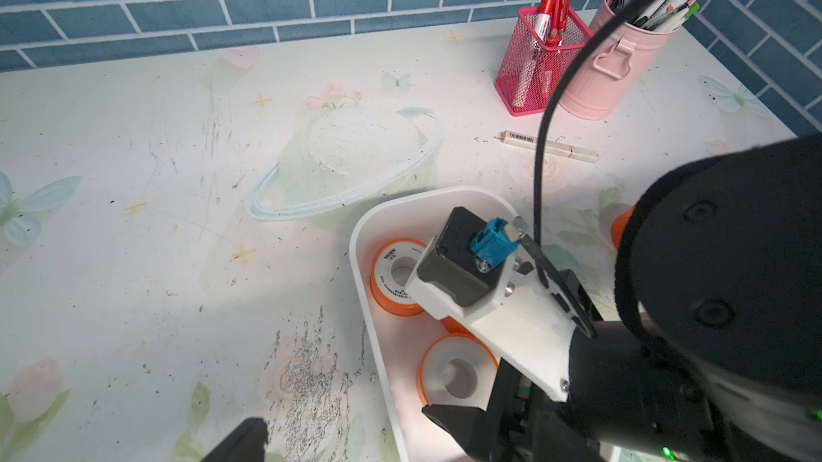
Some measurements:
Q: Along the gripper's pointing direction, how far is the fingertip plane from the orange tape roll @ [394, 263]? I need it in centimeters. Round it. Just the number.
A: 20
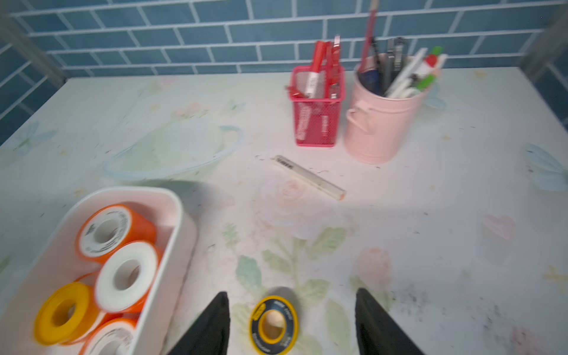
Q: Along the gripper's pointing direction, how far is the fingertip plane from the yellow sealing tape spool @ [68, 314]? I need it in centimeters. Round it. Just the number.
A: 8
